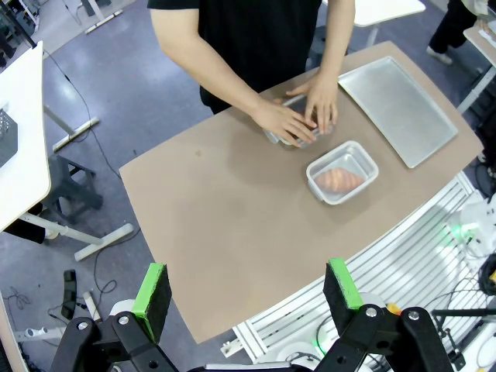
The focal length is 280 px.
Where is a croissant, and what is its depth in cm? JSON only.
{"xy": [336, 180], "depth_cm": 77.9}
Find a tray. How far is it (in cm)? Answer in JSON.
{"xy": [405, 114], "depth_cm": 85.7}
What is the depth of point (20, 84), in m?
1.11
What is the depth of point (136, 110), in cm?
205.2
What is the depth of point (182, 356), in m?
1.47
